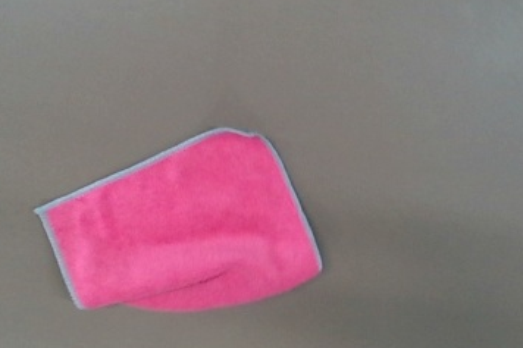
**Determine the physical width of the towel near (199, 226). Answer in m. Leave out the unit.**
0.159

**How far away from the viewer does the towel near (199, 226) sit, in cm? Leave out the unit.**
54.7

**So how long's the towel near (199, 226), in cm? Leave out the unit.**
24.2

